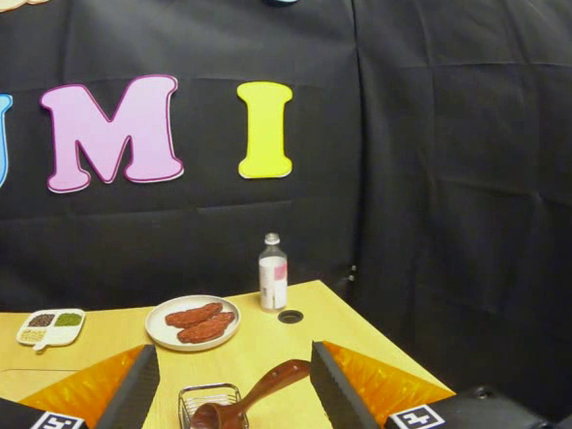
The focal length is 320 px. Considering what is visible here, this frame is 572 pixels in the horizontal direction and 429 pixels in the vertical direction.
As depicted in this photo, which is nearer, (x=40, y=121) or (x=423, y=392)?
(x=423, y=392)

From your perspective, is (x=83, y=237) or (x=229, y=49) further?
(x=229, y=49)

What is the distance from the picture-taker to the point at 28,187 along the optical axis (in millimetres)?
582

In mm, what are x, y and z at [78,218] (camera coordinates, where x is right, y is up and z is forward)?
(-520, -13, 659)

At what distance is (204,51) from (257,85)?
0.189 m

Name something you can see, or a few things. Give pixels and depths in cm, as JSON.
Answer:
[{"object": "divided dish", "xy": [49, 327], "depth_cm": 49.7}, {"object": "small bottle", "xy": [272, 274], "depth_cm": 64.0}, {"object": "brown wooden spoon", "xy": [282, 377], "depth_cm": 25.3}]

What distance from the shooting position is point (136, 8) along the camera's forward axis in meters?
0.607

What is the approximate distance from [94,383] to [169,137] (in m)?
0.745

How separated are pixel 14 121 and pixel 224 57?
612 mm

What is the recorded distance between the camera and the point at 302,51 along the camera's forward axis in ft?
2.885

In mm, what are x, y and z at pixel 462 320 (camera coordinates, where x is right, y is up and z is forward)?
(517, -332, 738)

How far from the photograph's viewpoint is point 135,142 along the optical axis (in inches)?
27.16

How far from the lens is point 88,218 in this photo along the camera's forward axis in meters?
0.671

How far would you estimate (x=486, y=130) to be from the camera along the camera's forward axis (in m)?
0.655

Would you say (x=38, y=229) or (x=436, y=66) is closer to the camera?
(x=38, y=229)

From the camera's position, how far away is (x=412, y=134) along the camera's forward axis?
0.852 m

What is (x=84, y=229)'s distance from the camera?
67.1 cm

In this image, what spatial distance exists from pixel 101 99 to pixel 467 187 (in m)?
0.981
